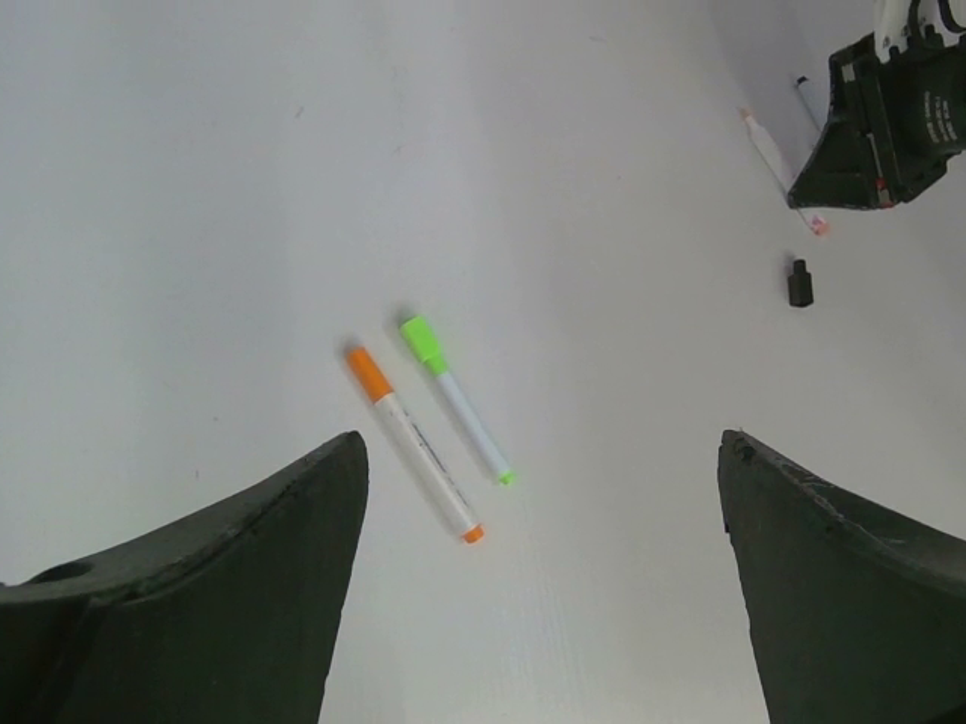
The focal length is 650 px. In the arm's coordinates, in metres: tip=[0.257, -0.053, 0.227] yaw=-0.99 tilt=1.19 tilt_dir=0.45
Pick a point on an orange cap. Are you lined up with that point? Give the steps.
Orange cap: at (361, 362)
Where the gripper would land, going straight down: (429, 508)
Gap right in the picture ≈ -0.041 m
Gap up in the picture ≈ 0.077 m
Picture right, in the arm's axes = (cos(yaw), sin(yaw)) = (cos(-0.99), sin(-0.99)) = (0.549, -0.836)
Picture up, in the arm's axes = (-sin(yaw), cos(yaw)) = (0.836, 0.549)
Move = gap right · picture right + gap up · picture up = -0.041 · (0.549, -0.836) + 0.077 · (0.836, 0.549) = (0.042, 0.077) m
Target = tip + move = (0.257, -0.053) + (0.042, 0.077) = (0.299, 0.024) m
Distance to move = √(0.042² + 0.077²) = 0.088 m
Lined up (within 0.02 m)? 0.088 ≥ 0.02, so no
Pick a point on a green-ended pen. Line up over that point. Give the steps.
Green-ended pen: at (415, 331)
Where the gripper would land, going straight down: (429, 508)
Gap right in the picture ≈ -0.014 m
Gap up in the picture ≈ 0.098 m
Picture right, in the arm's axes = (cos(yaw), sin(yaw)) = (cos(-0.99), sin(-0.99)) = (0.549, -0.836)
Picture up, in the arm's axes = (-sin(yaw), cos(yaw)) = (0.836, 0.549)
Move = gap right · picture right + gap up · picture up = -0.014 · (0.549, -0.836) + 0.098 · (0.836, 0.549) = (0.074, 0.066) m
Target = tip + move = (0.257, -0.053) + (0.074, 0.066) = (0.331, 0.013) m
Distance to move = √(0.074² + 0.066²) = 0.099 m
Lined up to begin with (within 0.02 m)? 0.099 ≥ 0.02, so no
